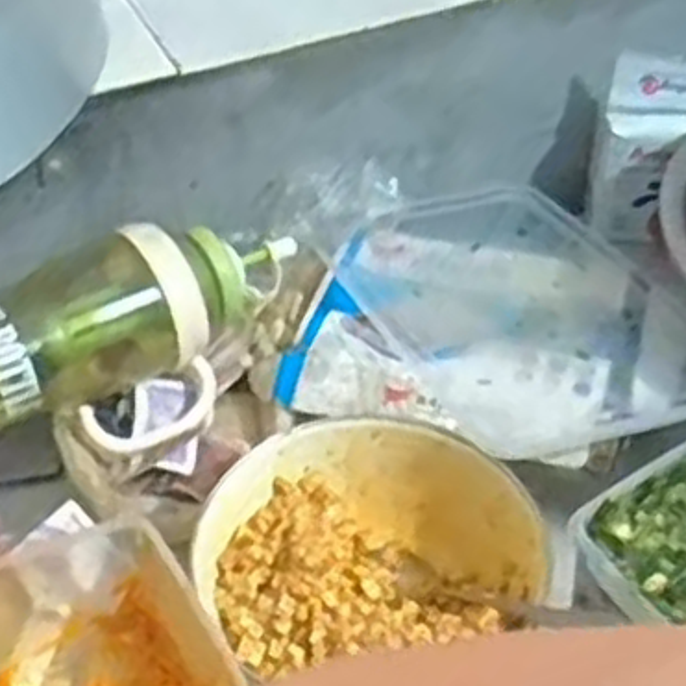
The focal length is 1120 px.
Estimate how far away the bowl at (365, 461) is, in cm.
67.2
